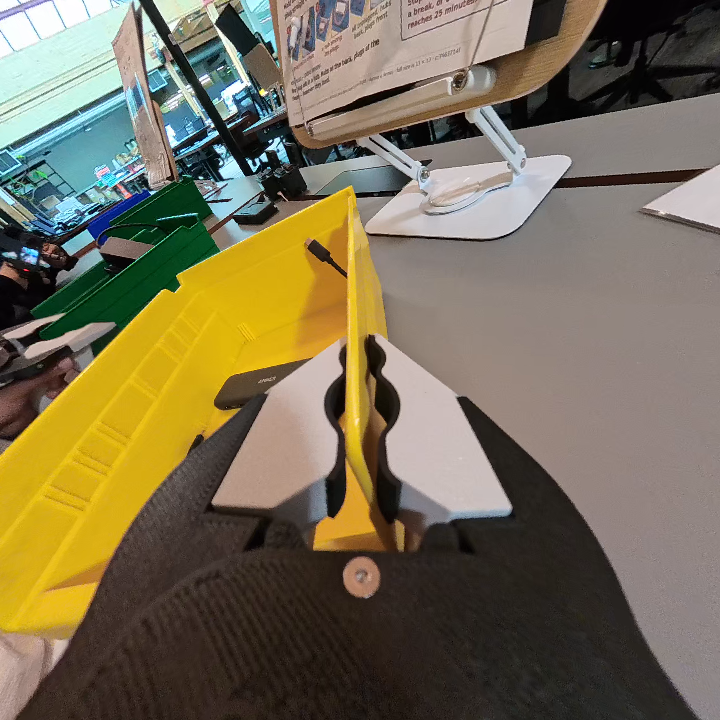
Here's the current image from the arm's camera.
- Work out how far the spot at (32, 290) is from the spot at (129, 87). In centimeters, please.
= 77.1
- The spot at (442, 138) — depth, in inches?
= 89.7
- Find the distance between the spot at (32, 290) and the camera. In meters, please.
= 0.982
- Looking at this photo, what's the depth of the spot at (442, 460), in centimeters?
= 7.3
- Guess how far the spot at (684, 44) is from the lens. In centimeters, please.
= 203.4
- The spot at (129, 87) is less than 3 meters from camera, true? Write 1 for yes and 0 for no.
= 1
